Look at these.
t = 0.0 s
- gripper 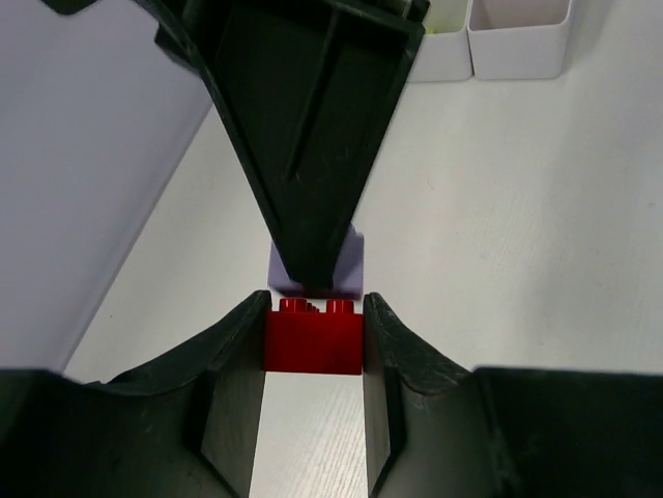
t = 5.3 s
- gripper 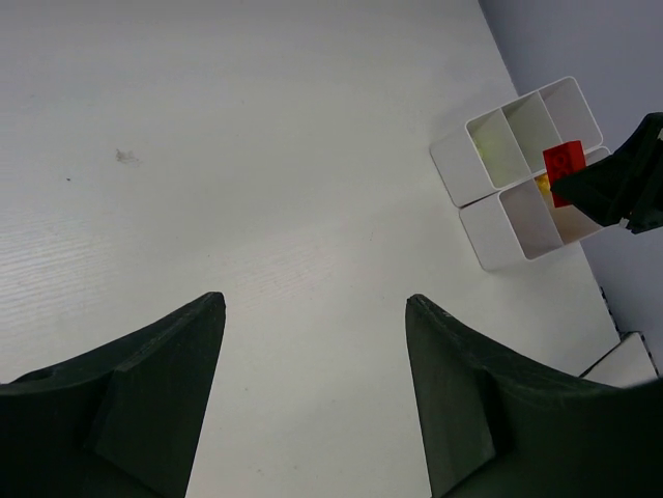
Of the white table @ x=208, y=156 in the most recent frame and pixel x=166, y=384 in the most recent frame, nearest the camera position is pixel x=166, y=384 in the most recent frame.
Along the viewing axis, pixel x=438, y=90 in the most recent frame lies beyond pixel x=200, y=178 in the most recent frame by 18.1 centimetres.
